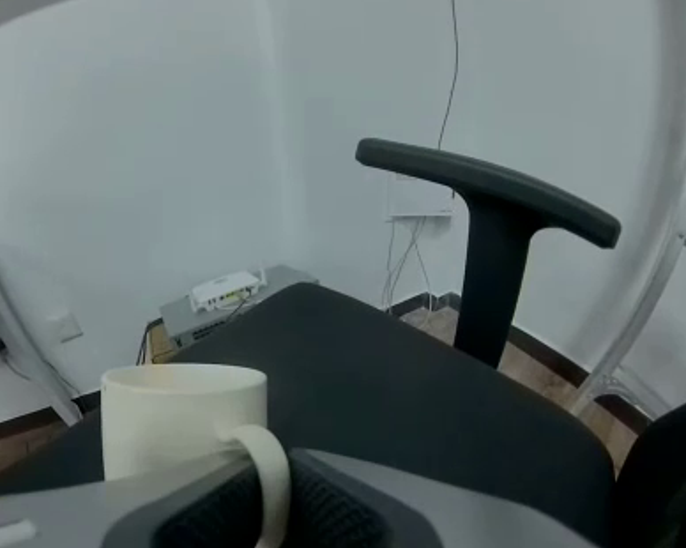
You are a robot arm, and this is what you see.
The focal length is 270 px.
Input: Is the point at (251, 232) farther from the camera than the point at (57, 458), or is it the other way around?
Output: the point at (251, 232)
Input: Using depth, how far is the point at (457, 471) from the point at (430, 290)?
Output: roughly 1.113 m
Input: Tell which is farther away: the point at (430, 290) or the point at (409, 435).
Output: the point at (430, 290)
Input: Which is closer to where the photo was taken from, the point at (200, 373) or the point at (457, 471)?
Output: the point at (200, 373)
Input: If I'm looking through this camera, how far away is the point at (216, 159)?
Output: roughly 0.700 m
